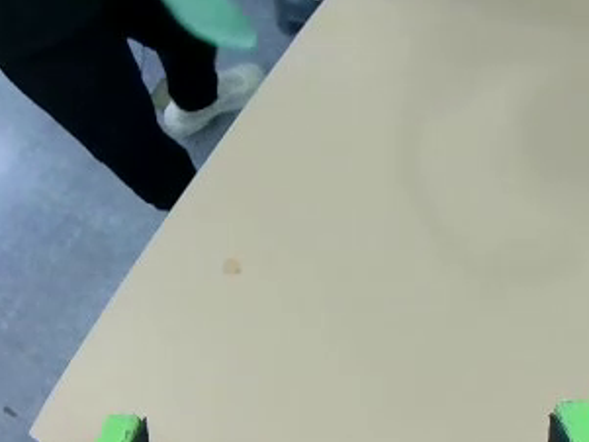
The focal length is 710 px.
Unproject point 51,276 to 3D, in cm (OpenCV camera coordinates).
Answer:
(-66.5, 15.0, 186.4)

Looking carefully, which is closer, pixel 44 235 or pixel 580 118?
pixel 580 118

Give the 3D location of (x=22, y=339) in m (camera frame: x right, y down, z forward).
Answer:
(-0.732, 0.312, 1.794)

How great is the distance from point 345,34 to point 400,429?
1.565ft

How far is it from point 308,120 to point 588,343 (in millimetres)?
387

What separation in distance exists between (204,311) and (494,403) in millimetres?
298

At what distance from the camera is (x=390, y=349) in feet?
2.127

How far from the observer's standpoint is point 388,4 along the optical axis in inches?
33.58

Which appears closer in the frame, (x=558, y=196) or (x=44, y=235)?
(x=558, y=196)

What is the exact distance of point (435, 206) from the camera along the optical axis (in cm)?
70.8

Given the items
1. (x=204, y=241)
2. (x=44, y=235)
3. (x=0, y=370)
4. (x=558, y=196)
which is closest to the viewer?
(x=558, y=196)

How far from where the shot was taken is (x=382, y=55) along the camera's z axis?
32.11 inches

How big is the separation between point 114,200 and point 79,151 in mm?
238

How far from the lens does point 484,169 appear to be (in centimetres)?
71.7

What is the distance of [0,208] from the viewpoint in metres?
2.020

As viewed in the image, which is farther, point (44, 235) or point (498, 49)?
point (44, 235)

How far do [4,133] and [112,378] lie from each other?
1.709m

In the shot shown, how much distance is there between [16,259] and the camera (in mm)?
1920

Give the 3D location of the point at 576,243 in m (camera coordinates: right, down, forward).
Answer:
(0.274, 0.022, 0.656)

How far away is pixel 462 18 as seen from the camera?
32.24 inches

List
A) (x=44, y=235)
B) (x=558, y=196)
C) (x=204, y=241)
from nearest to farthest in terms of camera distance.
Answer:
(x=558, y=196) < (x=204, y=241) < (x=44, y=235)

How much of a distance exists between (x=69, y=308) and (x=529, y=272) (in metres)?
1.425

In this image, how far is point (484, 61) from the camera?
0.782 metres
